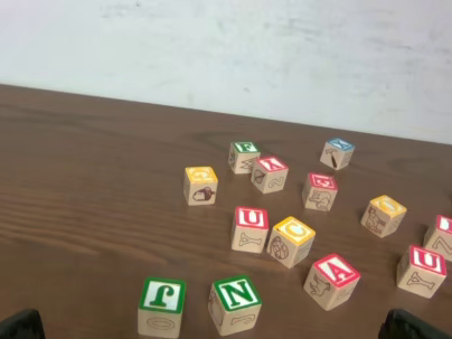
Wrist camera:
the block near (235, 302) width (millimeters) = 40
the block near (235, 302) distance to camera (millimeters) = 259
